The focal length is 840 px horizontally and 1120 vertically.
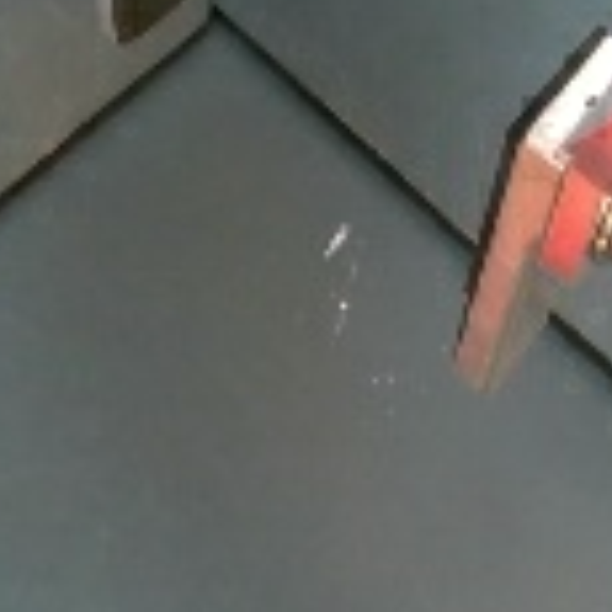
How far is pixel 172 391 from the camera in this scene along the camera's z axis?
0.341m

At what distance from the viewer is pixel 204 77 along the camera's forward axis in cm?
43.0

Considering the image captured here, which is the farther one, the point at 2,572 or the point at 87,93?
the point at 87,93

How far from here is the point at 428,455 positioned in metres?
0.334

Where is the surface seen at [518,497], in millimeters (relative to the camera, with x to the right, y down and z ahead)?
(82, 56, 329)

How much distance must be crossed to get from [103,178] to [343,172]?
0.376ft

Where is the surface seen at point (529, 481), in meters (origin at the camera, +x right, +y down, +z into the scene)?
(0.087, 0.052, 0.332)

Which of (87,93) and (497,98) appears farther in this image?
(87,93)

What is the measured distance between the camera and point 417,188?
1.292 feet

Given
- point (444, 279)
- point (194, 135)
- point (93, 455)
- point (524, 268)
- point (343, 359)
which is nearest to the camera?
point (524, 268)

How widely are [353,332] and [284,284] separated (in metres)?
0.035

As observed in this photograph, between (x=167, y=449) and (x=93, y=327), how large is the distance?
57mm

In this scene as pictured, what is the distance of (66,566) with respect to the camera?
0.993ft

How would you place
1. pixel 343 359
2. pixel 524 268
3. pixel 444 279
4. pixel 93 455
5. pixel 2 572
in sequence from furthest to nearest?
pixel 444 279, pixel 343 359, pixel 93 455, pixel 2 572, pixel 524 268

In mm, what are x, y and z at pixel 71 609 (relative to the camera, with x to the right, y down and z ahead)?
(-85, 82, 295)

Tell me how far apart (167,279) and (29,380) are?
0.224 feet

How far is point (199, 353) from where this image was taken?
350mm

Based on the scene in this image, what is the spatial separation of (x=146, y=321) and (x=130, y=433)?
0.042m

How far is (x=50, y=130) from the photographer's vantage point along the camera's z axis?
1.272ft

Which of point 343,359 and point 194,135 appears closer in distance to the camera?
point 343,359

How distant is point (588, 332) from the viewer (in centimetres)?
35.7

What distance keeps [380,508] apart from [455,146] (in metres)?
0.133

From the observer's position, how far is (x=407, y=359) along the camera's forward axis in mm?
355
